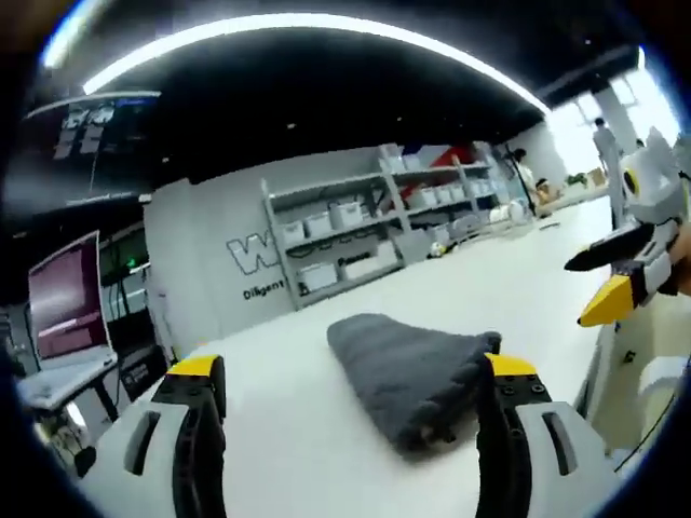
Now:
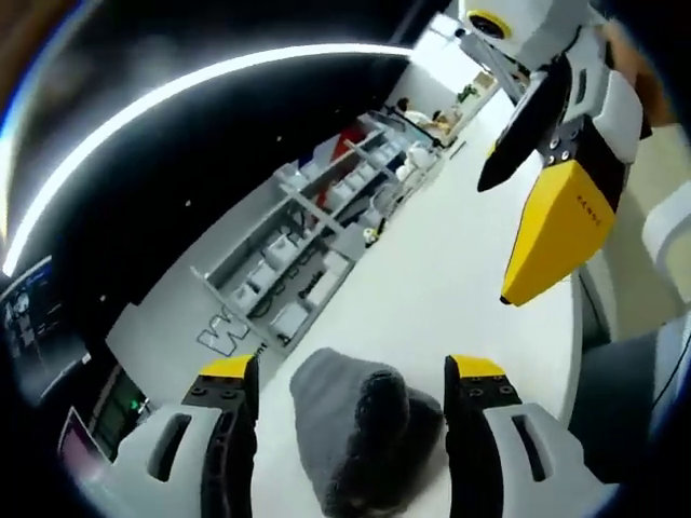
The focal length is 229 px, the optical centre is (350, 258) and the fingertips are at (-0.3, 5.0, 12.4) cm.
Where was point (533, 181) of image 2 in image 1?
[609, 276]
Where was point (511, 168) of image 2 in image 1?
[590, 265]
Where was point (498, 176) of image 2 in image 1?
[580, 265]
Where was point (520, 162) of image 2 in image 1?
[598, 266]
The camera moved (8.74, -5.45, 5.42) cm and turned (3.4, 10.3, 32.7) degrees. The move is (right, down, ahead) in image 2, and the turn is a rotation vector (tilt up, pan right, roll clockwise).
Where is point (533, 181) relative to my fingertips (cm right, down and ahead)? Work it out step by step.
Same point in image 1: (609, 276)
Lens distortion: too large to triangulate
Depth ~ 18.9 cm
Right of the camera ~ 21.2 cm
Down from the camera ~ -8.8 cm
Offset = (right, down, depth) - fingertips = (21.2, -8.8, 18.9) - (-0.3, 5.0, 12.4) = (21.5, -13.8, 6.5) cm
Between the fingers? no
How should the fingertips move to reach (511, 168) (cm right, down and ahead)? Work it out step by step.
Same point in image 1: (590, 265)
Lens distortion: too large to triangulate
Depth ~ 14.1 cm
Right of the camera ~ 13.0 cm
Down from the camera ~ -7.3 cm
Offset = (right, down, depth) - fingertips = (13.0, -7.3, 14.1) - (-0.3, 5.0, 12.4) = (13.3, -12.3, 1.7) cm
Between the fingers? no
